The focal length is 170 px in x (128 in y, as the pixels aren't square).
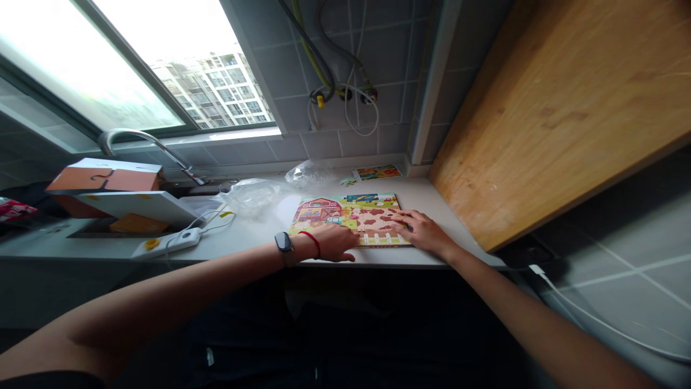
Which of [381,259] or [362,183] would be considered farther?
[362,183]

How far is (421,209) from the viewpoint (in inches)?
18.81

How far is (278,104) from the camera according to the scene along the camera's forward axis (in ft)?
1.883

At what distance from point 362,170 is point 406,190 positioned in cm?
22.3

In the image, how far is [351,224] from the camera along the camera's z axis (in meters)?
0.452

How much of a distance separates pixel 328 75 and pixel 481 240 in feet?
2.170

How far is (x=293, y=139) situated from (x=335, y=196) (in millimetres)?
372

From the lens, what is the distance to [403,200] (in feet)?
1.708

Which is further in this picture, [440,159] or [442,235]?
[440,159]

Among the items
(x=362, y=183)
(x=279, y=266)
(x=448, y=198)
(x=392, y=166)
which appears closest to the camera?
(x=279, y=266)

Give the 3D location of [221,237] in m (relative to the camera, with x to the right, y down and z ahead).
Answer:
(-0.366, 0.198, 0.515)

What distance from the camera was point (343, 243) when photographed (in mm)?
310

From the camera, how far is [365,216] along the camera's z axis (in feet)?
1.559

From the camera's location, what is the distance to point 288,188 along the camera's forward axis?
0.647 meters

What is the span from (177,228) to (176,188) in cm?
46.3

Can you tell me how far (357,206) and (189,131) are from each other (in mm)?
898

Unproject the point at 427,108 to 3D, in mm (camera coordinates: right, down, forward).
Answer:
(232, -286, 448)

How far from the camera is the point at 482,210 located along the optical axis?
0.350 m

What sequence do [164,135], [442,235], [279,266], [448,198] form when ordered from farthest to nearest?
[164,135]
[448,198]
[442,235]
[279,266]

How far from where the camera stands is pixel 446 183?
1.579 feet

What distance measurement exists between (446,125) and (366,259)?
51.2cm

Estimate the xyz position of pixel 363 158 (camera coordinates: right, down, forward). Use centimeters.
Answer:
(9.8, -17.3, 72.3)
